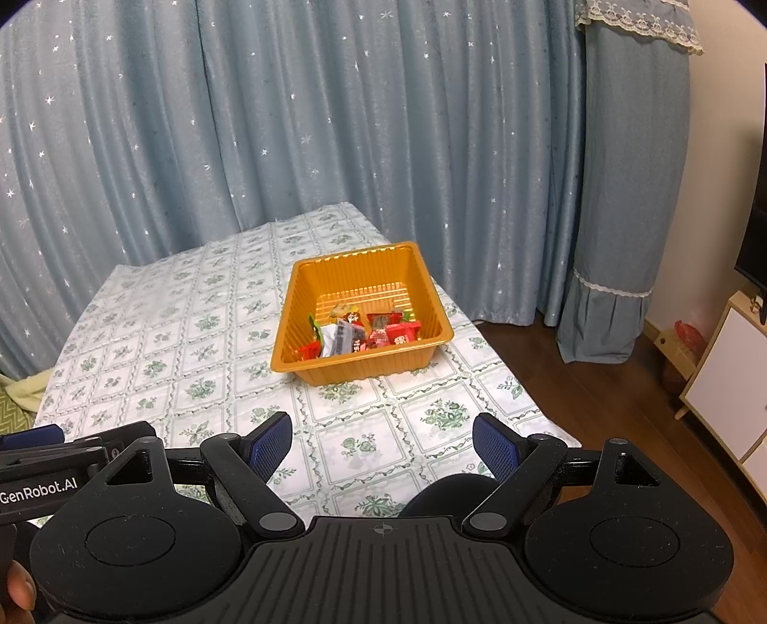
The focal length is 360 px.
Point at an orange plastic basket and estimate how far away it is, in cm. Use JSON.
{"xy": [384, 278], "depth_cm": 62.0}
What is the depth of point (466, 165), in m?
1.142
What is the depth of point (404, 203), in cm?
116.5
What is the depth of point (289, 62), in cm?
74.7
